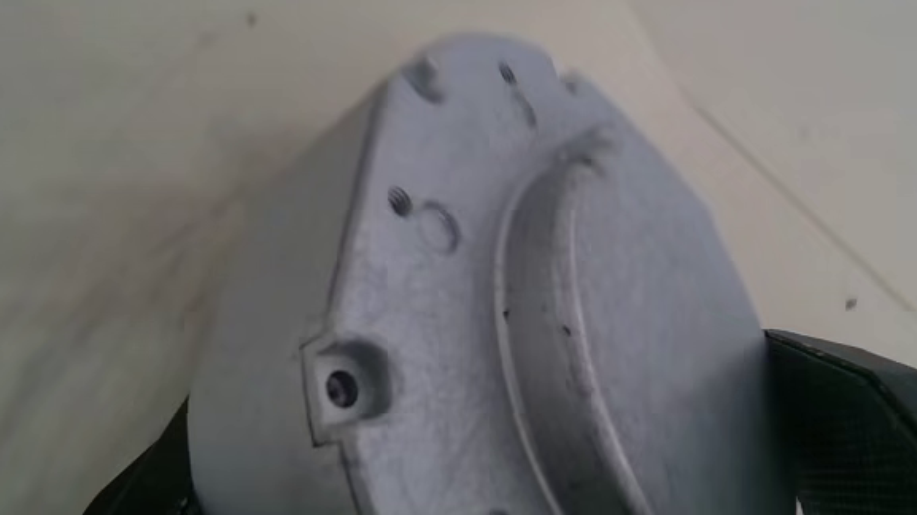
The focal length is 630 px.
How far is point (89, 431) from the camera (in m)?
0.087
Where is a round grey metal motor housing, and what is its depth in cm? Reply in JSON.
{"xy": [483, 444], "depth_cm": 6.0}
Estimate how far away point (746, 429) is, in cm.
8.1
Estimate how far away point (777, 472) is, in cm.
8.3
